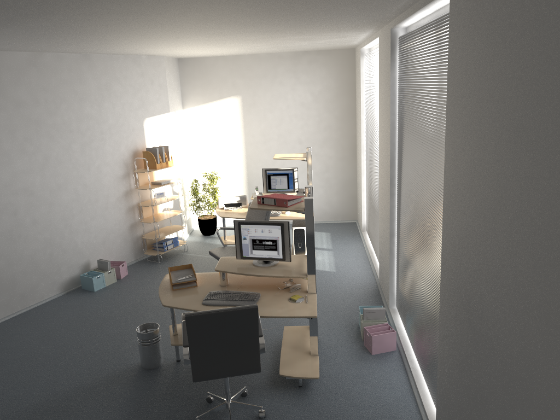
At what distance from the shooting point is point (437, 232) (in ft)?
11.1

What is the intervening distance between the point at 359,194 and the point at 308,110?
5.56 feet

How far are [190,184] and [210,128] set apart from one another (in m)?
1.12

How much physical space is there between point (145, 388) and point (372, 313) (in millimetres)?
2203

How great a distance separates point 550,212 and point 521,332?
0.53m

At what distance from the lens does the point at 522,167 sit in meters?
1.81

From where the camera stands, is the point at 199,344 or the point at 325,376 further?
the point at 325,376

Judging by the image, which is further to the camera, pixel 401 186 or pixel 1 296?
pixel 1 296

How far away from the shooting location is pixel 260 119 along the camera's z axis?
8426 millimetres

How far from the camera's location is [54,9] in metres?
2.97

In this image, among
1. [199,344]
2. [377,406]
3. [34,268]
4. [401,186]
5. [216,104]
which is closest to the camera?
[199,344]

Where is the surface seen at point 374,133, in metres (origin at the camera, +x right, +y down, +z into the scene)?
(1.26, -1.02, 6.45)

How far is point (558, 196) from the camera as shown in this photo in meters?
1.56

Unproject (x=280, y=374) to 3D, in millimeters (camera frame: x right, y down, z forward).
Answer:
(2, 1371, 4047)

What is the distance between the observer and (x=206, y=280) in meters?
4.56

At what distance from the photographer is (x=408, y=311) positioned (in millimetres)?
4560

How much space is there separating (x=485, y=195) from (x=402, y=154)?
2405mm

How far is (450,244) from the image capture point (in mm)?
2818

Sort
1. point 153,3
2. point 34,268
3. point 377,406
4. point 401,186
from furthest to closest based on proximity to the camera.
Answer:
point 34,268 > point 401,186 > point 377,406 > point 153,3

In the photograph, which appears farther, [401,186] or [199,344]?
[401,186]

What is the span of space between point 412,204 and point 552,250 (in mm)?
2592

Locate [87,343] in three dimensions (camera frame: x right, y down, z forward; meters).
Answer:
(-1.98, 1.38, 4.99)

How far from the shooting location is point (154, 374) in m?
4.38
